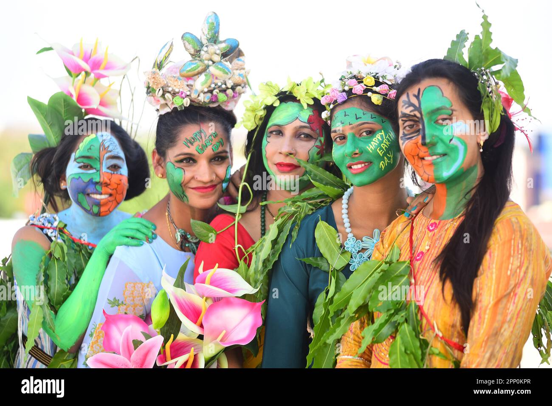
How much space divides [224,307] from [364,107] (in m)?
1.17

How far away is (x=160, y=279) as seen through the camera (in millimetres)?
3191

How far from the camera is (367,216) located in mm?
2912

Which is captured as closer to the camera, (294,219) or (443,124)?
(443,124)

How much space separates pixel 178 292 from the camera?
9.14 ft

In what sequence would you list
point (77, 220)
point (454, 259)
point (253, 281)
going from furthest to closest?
point (77, 220) > point (253, 281) > point (454, 259)

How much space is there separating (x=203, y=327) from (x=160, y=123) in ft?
4.03

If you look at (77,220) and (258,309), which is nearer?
(258,309)

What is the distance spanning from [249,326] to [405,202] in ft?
3.26

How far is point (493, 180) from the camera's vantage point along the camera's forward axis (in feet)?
8.14

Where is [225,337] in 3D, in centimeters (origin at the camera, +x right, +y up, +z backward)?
(-24, -64, -278)

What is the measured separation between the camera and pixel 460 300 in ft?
7.63

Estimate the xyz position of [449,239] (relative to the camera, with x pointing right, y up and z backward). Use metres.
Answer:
(0.73, -0.16, -2.46)

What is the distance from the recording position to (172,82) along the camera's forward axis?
3211 millimetres

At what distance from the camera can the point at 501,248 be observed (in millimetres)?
2305

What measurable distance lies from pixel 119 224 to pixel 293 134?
3.66ft

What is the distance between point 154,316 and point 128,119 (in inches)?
51.7

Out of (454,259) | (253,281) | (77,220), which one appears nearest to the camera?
(454,259)

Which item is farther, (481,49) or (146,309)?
(146,309)

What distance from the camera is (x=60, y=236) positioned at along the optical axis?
11.1ft

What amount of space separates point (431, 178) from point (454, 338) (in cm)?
67

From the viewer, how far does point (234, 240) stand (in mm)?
3062
